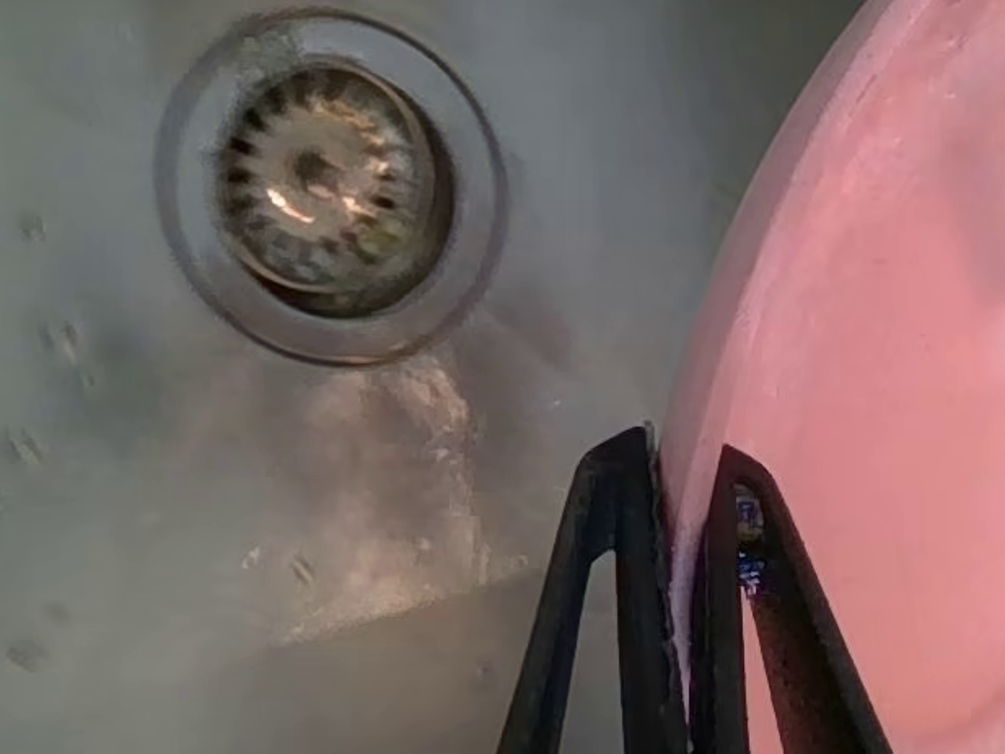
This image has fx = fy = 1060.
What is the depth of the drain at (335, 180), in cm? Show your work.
Physical size ~ 11.5 cm
Edges: (212, 304), (446, 70)
Apparent size = sqrt((446 - 212)**2 + (304 - 70)**2) = 331 px
Distance from the camera = focal length * physical size / apparent size = 1060 * 11.5 / 331 = 36.8 cm
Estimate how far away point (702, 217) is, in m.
0.41
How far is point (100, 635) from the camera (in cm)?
35.4
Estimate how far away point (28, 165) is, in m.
0.32
